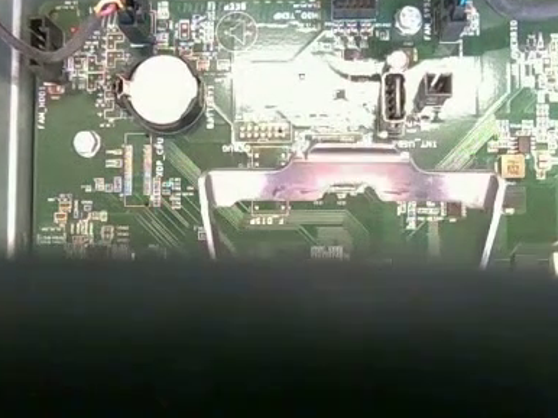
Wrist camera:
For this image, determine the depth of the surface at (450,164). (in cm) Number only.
16.4
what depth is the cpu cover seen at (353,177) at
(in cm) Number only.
16.5
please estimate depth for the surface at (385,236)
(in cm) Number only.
16.2
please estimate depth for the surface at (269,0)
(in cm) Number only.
17.4
